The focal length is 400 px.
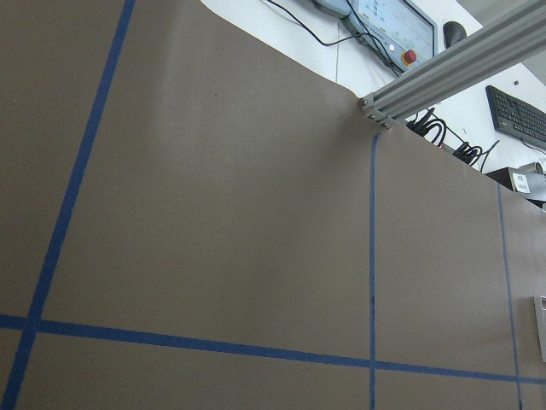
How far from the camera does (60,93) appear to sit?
0.374 meters

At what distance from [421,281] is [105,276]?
0.473m

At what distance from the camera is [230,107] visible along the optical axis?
488 millimetres

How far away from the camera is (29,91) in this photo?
1.175 ft

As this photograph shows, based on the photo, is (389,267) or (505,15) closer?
(505,15)

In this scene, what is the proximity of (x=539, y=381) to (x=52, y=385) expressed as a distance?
85.3 cm

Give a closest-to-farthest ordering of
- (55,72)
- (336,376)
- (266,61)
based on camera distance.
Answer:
1. (55,72)
2. (336,376)
3. (266,61)

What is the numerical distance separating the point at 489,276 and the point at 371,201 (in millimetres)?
331

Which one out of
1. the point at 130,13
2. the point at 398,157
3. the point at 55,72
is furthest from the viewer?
the point at 398,157

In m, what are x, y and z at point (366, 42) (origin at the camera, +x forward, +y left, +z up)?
(0.861, -0.202, 0.358)

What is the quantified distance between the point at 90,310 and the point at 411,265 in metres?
0.467

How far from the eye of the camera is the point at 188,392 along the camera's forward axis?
1.235 ft

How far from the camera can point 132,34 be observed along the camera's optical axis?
43.3 centimetres

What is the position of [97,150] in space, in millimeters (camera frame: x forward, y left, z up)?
(381, 169, 54)

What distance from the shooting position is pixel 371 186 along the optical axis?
2.002 feet

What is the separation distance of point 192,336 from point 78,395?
0.108 m

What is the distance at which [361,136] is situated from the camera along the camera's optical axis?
2.047 feet

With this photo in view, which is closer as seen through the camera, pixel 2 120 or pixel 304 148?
pixel 2 120

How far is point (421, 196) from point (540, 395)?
0.467m

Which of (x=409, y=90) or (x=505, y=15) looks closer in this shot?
(x=505, y=15)

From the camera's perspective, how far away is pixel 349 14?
82.7cm

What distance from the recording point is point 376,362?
0.528 meters

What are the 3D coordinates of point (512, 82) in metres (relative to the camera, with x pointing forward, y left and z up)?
(1.358, -0.821, 0.429)
